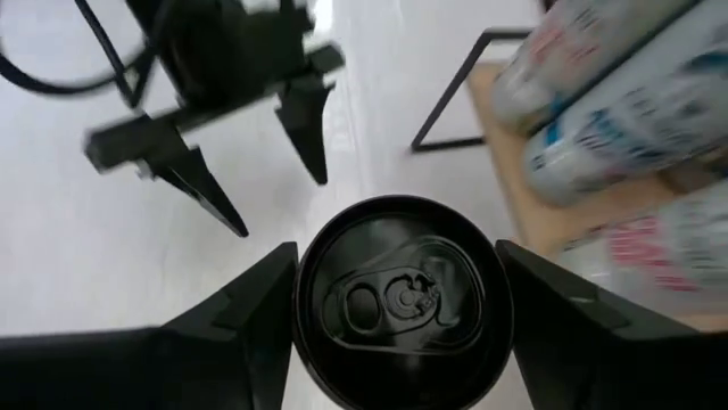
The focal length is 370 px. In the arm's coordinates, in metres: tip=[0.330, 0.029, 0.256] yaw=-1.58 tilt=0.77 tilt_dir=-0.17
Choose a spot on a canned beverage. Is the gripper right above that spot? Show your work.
Canned beverage: pixel (397, 298)
Where the gripper would land: (397, 268)
Error right in the picture ≈ -0.004 m
Error up in the picture ≈ -0.012 m
Picture right, in the arm's axes = (cos(yaw), sin(yaw)) = (cos(-1.58), sin(-1.58)) = (-0.009, -1.000)
Picture up, in the arm's axes = (-sin(yaw), cos(yaw)) = (1.000, -0.009)
Move = error right × picture right + error up × picture up = -0.004 × (-0.009, -1.000) + (-0.012) × (1.000, -0.009) = (-0.012, 0.004) m
Target = tip + move = (0.330, 0.029) + (-0.012, 0.004) = (0.318, 0.033) m
Length of the move = √((-0.012)² + 0.004²) = 0.013 m
Lined up (within 0.02 m)? 0.013 < 0.02, so yes
